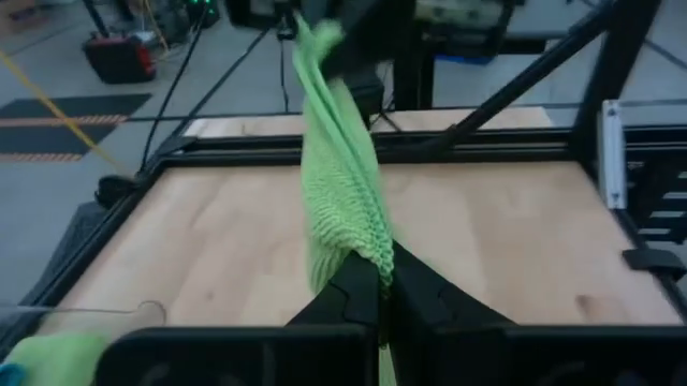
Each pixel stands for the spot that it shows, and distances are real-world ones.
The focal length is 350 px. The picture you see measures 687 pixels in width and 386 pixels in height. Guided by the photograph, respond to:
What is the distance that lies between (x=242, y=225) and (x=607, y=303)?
47.1 cm

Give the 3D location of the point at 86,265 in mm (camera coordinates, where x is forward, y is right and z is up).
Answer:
(488, -369, -99)

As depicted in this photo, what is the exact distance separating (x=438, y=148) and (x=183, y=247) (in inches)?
16.68

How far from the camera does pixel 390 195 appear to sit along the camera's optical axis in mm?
540

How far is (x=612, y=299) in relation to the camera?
1.235 feet

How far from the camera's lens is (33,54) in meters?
4.229

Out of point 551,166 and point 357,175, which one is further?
point 551,166

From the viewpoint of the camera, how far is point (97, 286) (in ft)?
1.517

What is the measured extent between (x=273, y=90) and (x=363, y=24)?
279.8cm

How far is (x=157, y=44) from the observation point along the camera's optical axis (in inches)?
139.62

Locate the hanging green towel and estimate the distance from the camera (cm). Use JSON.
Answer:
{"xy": [367, 254], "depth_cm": 9.1}

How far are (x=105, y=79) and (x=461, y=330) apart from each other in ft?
13.841

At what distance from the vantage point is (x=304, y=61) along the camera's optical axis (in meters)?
0.157

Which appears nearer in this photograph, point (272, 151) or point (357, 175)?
point (357, 175)

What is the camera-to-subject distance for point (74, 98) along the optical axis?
10.546 ft

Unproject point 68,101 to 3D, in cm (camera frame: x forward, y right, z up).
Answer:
(316.4, -256.3, 87.3)

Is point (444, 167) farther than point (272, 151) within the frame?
No

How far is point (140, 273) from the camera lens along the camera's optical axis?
471 millimetres
